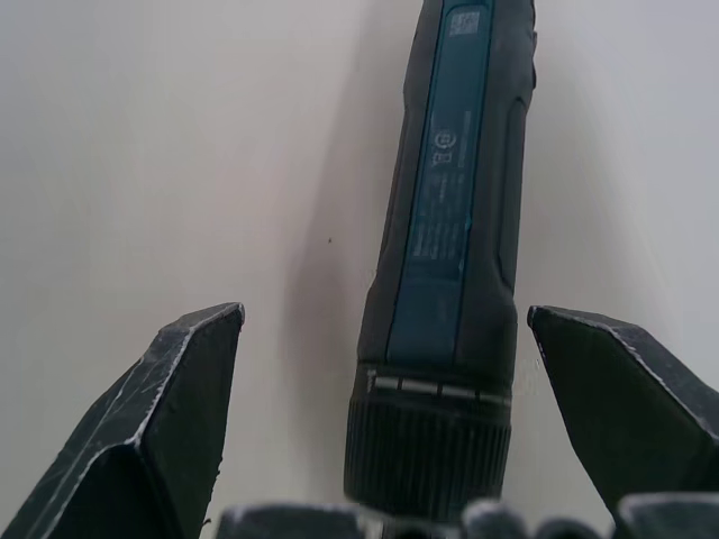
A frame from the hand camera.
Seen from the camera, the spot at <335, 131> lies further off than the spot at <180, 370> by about 0.087 m.
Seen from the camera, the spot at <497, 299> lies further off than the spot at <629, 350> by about 0.021 m.
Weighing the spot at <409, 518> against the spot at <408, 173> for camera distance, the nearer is the spot at <409, 518>.
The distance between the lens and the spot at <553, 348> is 0.095 m.
